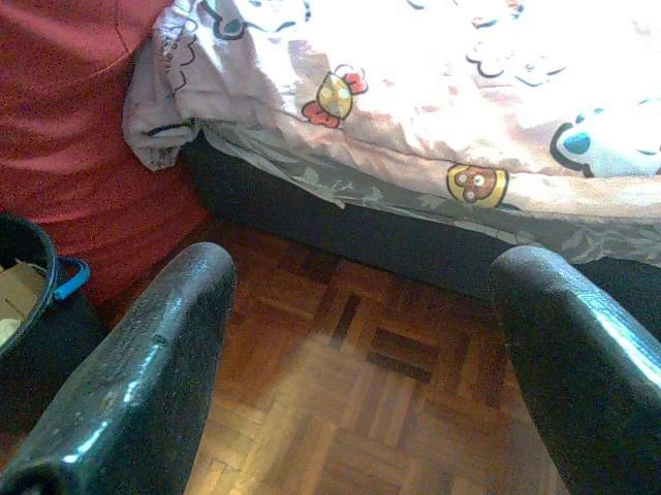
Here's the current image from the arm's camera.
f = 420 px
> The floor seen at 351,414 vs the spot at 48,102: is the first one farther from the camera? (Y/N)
Y.
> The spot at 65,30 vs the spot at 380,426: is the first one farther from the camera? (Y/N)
N.
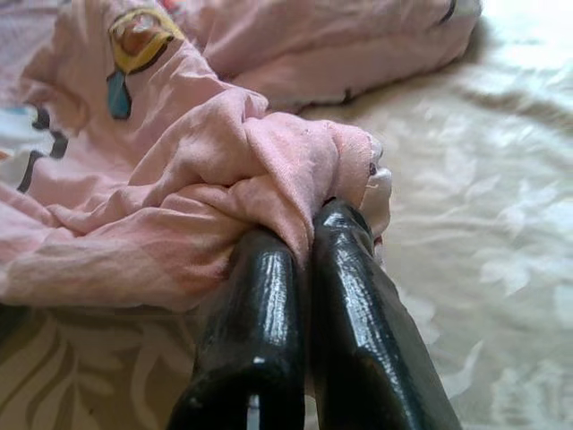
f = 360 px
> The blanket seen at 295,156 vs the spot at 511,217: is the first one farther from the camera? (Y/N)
N.
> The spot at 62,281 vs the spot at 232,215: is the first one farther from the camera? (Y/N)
Y.
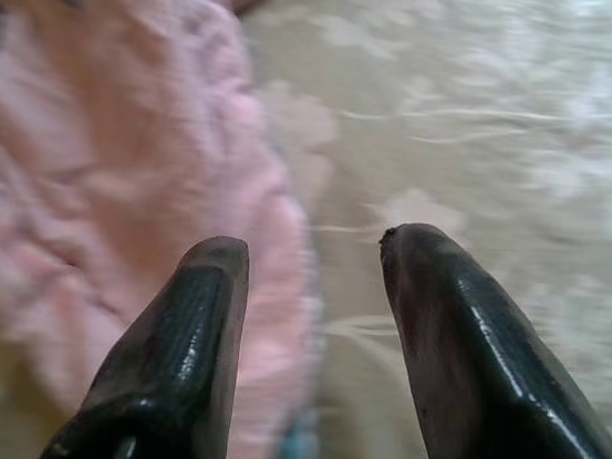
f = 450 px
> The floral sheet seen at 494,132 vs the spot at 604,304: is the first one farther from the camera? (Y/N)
Y.
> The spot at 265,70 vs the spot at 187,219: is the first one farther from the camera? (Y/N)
Y.
